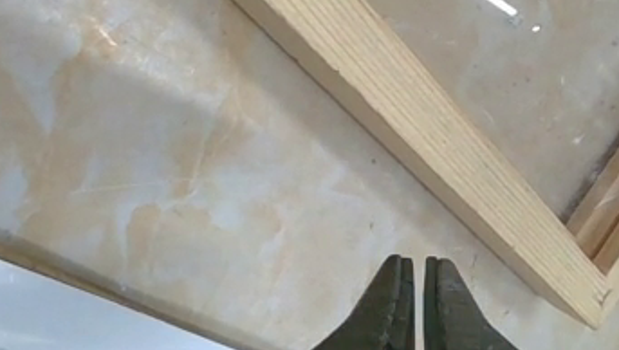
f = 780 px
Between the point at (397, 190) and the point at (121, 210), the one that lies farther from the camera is the point at (397, 190).
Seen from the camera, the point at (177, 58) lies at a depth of 16.9cm.
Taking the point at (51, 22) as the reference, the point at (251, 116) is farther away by 2.8cm.
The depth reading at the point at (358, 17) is 17.2cm.
